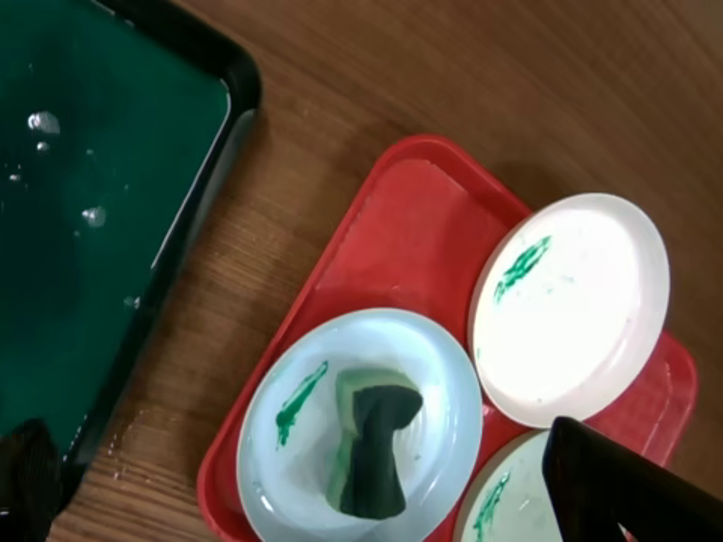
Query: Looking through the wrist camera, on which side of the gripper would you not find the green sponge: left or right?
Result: left
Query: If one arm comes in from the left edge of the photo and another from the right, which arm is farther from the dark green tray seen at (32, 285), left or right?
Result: right
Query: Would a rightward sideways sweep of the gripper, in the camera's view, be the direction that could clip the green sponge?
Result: yes
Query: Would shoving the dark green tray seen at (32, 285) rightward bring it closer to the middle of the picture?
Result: yes
